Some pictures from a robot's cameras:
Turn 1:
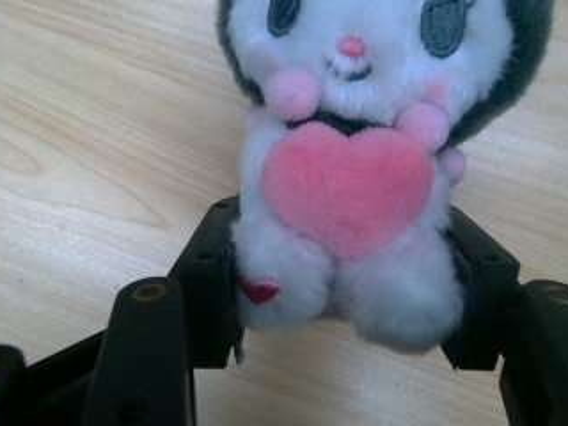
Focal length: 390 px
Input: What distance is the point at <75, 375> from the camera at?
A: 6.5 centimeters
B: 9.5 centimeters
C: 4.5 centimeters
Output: A
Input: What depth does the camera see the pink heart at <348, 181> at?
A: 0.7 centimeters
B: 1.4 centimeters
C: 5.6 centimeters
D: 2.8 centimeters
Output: C
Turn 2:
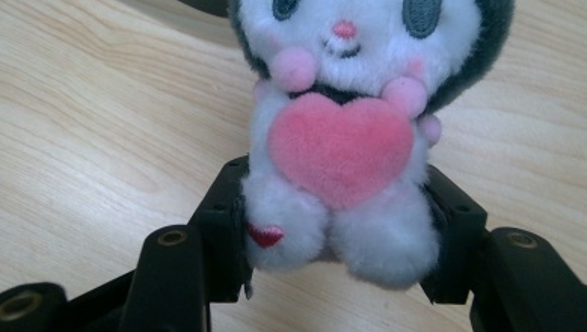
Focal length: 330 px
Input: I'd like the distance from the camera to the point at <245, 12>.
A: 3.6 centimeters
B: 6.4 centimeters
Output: B
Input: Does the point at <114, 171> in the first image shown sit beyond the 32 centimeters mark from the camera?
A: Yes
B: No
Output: B
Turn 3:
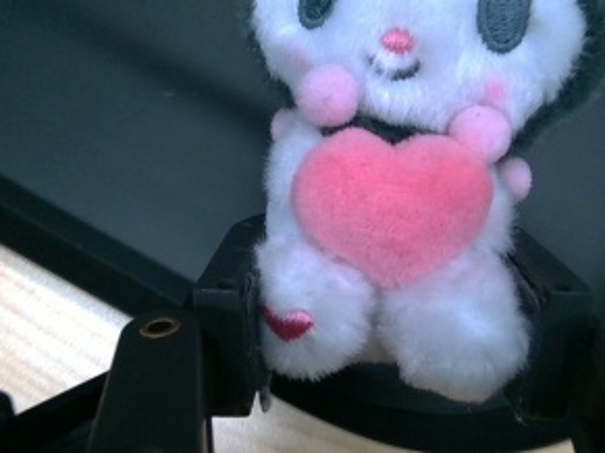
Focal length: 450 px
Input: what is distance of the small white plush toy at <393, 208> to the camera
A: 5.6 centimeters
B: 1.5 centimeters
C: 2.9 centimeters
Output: A
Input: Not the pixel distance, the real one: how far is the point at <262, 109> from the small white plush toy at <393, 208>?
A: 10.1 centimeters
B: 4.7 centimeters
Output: A
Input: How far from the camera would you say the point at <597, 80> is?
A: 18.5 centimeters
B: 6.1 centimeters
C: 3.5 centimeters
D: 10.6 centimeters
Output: B
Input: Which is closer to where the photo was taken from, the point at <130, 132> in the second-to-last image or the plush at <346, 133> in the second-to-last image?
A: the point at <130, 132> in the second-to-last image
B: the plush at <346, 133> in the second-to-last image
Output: B
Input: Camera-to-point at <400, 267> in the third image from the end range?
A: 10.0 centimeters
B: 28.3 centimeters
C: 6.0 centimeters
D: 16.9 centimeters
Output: C
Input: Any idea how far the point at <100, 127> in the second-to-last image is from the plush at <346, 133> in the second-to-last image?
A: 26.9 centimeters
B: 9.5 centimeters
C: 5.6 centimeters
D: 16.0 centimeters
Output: D
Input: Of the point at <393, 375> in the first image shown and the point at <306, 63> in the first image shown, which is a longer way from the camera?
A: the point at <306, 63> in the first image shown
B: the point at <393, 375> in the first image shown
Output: B
